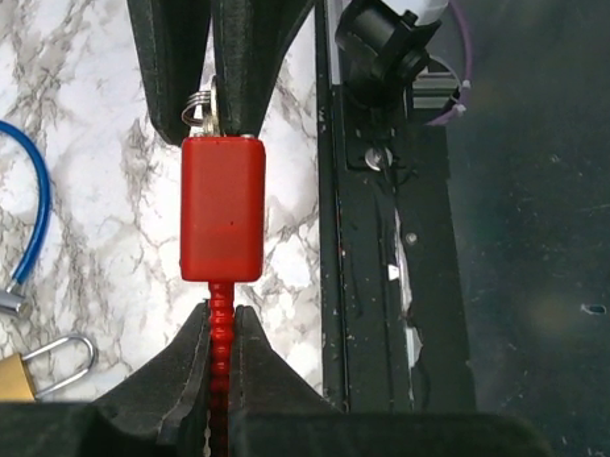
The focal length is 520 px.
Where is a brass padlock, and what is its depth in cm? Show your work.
Position in the image: (3, 379)
Edges: (31, 351), (46, 394)
Apparent size = sqrt((46 - 31)^2 + (394 - 351)^2) = 46 px
True size ≈ 4.5 cm
Distance = focal length * true size / apparent size = 520 * 4.5 / 46 = 50.9 cm
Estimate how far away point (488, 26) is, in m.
0.629
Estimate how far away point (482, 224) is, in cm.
55.7
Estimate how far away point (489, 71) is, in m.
0.610
